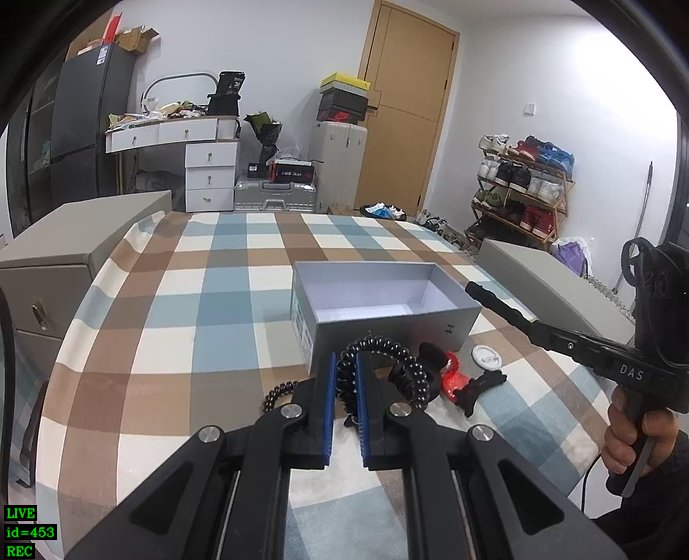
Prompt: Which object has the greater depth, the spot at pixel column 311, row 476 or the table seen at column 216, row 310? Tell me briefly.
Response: The more distant is the table seen at column 216, row 310.

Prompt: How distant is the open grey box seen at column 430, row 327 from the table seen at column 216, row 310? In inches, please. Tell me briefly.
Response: About 8.9 inches.

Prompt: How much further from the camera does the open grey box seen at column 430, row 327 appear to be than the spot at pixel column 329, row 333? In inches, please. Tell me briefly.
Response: 1.4 inches farther.

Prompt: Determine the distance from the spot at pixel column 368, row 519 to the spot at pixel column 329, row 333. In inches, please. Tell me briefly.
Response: 5.5 inches

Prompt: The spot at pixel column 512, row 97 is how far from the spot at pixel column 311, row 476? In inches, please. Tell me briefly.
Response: About 92.6 inches.

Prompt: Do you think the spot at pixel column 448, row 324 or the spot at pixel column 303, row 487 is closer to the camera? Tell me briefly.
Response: The spot at pixel column 303, row 487 is closer to the camera.

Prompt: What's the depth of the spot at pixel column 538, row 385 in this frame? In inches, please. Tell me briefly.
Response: About 9.8 inches.

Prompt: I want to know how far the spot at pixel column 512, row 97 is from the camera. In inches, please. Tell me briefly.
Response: 50.0 inches, roughly.

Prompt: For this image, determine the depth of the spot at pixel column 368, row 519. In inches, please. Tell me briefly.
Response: 4.9 inches or so.

